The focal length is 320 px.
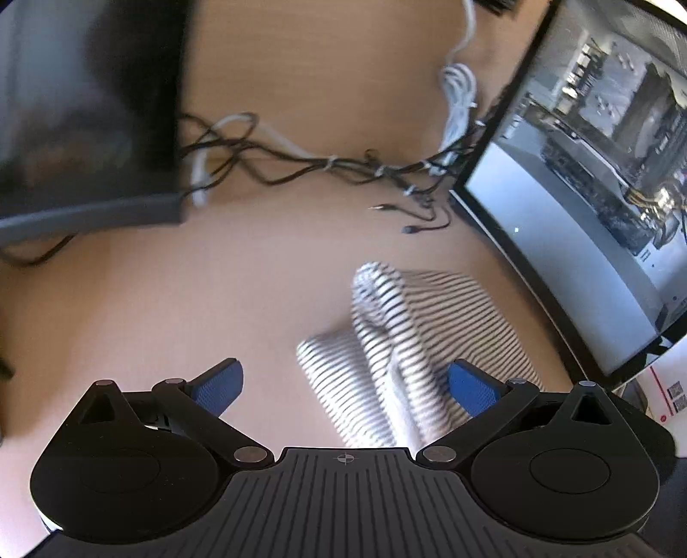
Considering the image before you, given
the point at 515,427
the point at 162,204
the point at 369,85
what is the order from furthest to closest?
1. the point at 369,85
2. the point at 162,204
3. the point at 515,427

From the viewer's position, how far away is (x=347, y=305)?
26.5 cm

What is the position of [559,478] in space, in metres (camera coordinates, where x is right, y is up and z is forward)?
(0.042, -0.037, 0.044)

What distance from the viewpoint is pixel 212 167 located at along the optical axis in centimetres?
31.9

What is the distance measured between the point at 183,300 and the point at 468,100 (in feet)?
1.330

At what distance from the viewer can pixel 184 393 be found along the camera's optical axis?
0.088 m

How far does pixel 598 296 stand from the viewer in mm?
255

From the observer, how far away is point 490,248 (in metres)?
0.389

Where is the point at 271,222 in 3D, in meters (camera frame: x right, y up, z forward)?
(-0.071, 0.066, 0.301)

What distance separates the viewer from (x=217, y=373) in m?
0.109

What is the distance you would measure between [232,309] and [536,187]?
34.3cm

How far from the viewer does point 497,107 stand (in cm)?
32.7

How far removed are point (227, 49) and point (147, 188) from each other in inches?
8.45

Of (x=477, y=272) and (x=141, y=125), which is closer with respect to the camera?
(x=141, y=125)

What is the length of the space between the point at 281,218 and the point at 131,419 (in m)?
0.265

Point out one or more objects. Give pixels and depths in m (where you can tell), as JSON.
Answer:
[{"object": "wooden table", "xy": [172, 309], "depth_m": 0.212}, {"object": "coiled white cable", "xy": [460, 95]}, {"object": "lit monitor", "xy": [580, 193], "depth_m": 0.308}, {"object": "black-and-white striped garment", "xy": [387, 344]}]

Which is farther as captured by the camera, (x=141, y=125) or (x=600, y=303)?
(x=600, y=303)

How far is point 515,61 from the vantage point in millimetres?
338
